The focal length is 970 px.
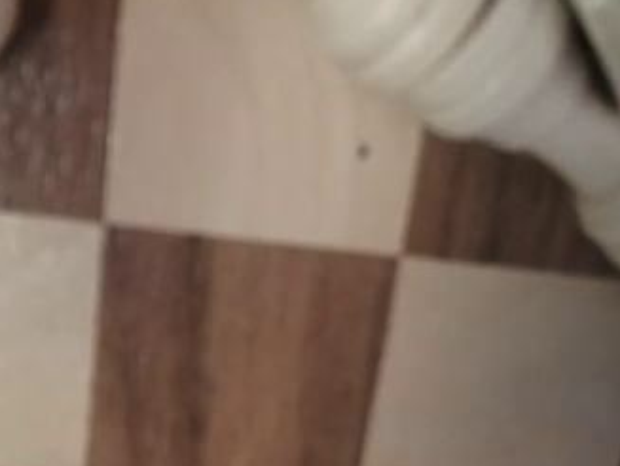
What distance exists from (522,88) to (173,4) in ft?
0.106

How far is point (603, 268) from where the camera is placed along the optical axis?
99 millimetres

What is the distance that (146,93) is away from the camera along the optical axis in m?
0.089

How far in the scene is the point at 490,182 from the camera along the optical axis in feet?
0.310

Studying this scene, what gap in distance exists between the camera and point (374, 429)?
0.337ft

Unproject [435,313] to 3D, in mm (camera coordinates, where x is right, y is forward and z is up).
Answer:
(13, 99, -8)

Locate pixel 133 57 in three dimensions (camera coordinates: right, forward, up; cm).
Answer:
(-1.6, 8.7, 1.6)

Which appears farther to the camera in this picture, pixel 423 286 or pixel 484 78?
pixel 423 286

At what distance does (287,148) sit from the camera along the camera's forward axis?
0.301ft

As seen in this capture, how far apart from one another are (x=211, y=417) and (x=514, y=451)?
0.033 metres

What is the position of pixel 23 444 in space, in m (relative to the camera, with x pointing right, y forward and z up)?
(-0.031, 0.101, -0.023)

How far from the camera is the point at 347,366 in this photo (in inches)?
3.94

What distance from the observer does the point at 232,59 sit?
88 mm

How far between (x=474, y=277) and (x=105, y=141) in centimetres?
3.9

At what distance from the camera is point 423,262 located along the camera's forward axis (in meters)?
0.097

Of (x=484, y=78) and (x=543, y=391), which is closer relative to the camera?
(x=484, y=78)

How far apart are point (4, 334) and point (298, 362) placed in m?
0.031

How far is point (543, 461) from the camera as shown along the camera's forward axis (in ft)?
0.348

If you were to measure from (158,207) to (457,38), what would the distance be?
0.034 meters

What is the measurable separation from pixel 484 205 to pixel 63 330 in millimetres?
44
